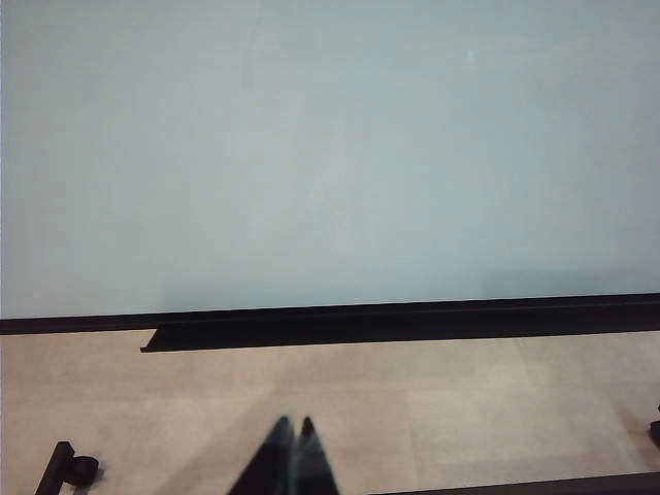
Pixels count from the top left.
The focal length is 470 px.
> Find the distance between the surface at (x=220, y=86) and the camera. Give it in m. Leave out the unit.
0.311
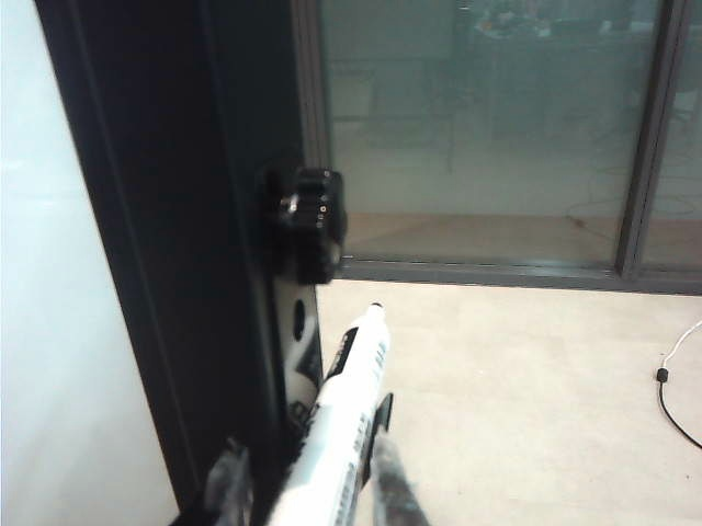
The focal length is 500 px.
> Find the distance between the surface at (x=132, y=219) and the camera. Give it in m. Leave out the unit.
0.085
